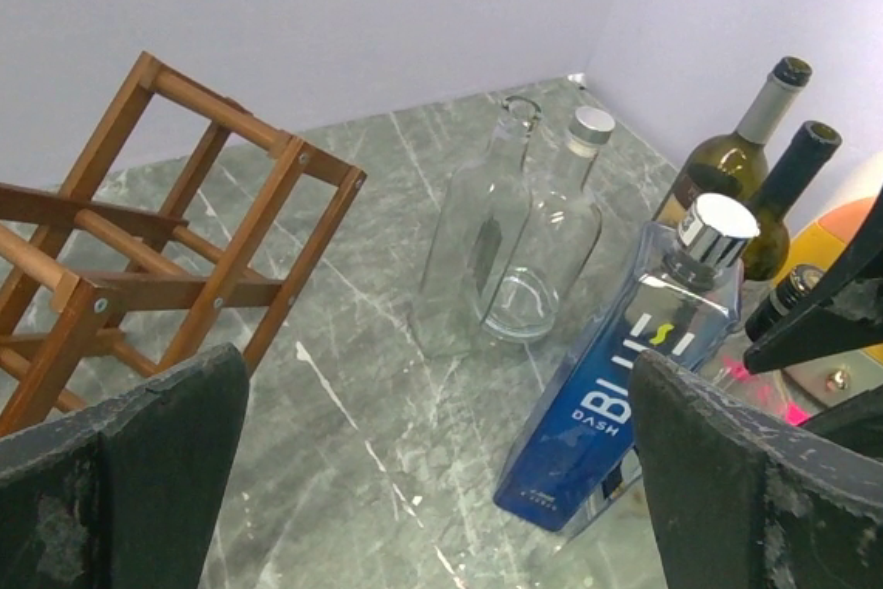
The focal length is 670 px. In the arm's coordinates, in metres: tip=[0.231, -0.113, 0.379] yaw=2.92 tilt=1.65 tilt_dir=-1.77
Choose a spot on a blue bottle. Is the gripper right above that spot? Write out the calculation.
Blue bottle: pixel (670, 313)
Where the gripper would land: below the picture
Offset right in the picture ≈ 0.146 m
Offset up in the picture ≈ 0.140 m
Picture right, in the arm's axes = (cos(yaw), sin(yaw)) = (cos(2.92), sin(2.92)) = (-0.976, 0.220)
Picture up, in the arm's axes = (-sin(yaw), cos(yaw)) = (-0.220, -0.976)
Move = offset right · picture right + offset up · picture up = 0.146 · (-0.976, 0.220) + 0.140 · (-0.220, -0.976) = (-0.173, -0.105) m
Goal = tip + move = (0.231, -0.113) + (-0.173, -0.105) = (0.058, -0.218) m
Distance to move = √((-0.173)² + (-0.105)²) = 0.202 m
Lined up (within 0.02 m)? 0.202 ≥ 0.02, so no
